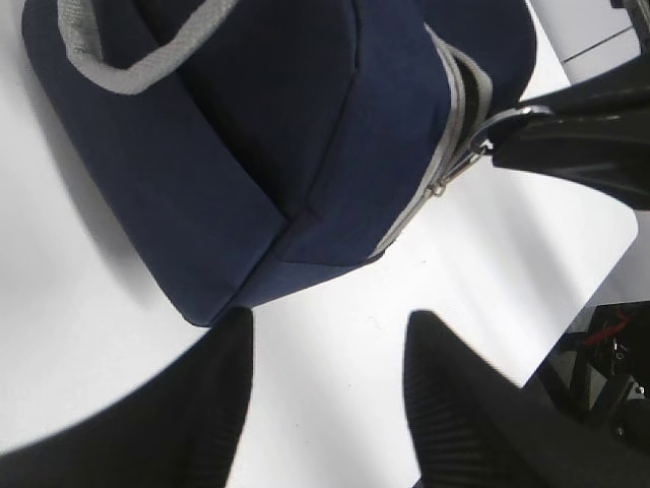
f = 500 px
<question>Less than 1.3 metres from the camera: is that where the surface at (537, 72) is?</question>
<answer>Yes.</answer>
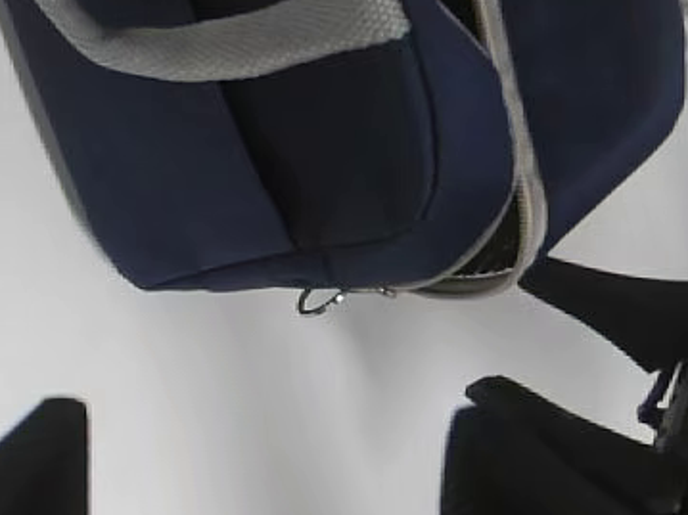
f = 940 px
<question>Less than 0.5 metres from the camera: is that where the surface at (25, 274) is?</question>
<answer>Yes.</answer>
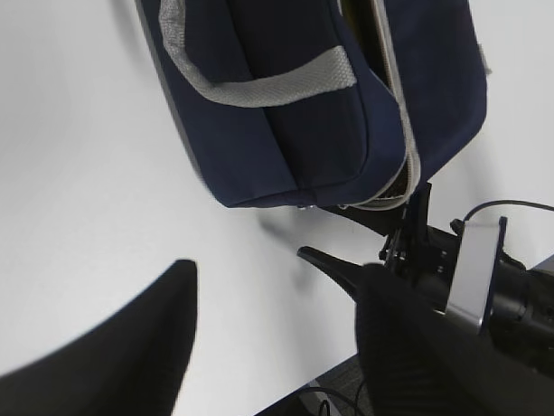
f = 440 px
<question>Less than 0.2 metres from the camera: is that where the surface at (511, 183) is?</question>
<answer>No.</answer>
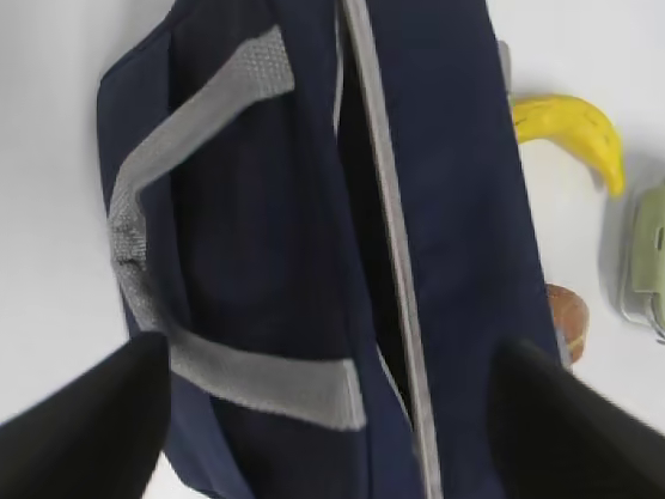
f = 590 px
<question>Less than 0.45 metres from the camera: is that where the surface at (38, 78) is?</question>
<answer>Yes.</answer>
